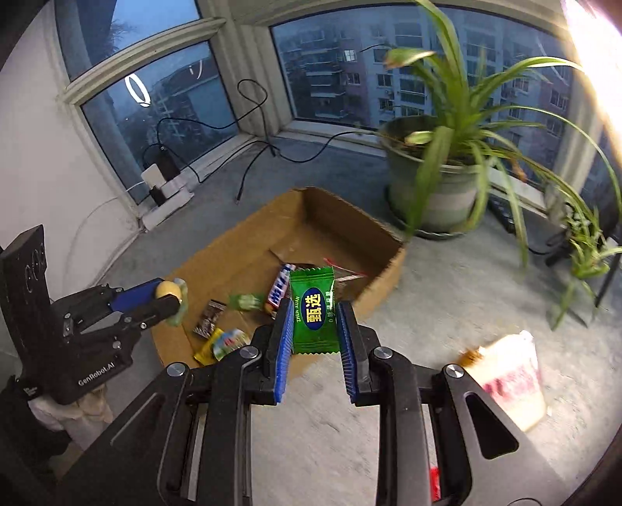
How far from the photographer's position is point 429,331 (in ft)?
0.717

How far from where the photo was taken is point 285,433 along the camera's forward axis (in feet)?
0.586

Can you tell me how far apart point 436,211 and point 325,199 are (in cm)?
14.2

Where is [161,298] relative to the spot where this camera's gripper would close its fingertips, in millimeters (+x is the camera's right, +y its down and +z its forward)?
(-124, 6, 35)

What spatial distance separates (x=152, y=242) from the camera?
411 mm

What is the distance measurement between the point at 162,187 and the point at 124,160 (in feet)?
0.443

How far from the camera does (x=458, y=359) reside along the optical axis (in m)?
0.167

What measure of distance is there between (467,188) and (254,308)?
287mm

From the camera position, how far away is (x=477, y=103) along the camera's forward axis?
0.172 m

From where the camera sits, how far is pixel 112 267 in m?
0.395

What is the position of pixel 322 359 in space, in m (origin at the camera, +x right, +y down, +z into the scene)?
(0.011, 0.115, 0.225)

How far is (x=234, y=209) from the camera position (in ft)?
1.372

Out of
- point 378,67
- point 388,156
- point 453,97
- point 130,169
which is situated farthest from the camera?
point 130,169

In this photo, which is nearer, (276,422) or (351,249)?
(276,422)

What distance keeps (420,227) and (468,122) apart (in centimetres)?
15.1

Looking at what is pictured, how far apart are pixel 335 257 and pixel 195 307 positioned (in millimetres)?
197

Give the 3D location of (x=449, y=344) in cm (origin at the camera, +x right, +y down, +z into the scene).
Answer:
(14.2, 10.2, 20.4)

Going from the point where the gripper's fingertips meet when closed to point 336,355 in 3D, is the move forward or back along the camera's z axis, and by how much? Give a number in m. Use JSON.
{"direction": "forward", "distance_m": 0.096}

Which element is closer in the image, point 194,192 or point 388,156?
point 388,156

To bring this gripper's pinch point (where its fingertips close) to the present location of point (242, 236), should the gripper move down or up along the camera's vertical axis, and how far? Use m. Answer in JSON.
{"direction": "up", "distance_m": 0.049}

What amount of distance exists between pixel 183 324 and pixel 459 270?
0.359 meters

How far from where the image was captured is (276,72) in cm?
49.3

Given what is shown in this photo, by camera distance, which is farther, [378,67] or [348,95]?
[348,95]

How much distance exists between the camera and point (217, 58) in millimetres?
441

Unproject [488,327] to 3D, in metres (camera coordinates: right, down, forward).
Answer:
(0.194, 0.089, 0.201)

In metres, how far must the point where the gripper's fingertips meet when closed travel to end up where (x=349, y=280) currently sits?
0.147

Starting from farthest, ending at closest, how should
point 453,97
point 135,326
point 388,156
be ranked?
point 388,156, point 453,97, point 135,326
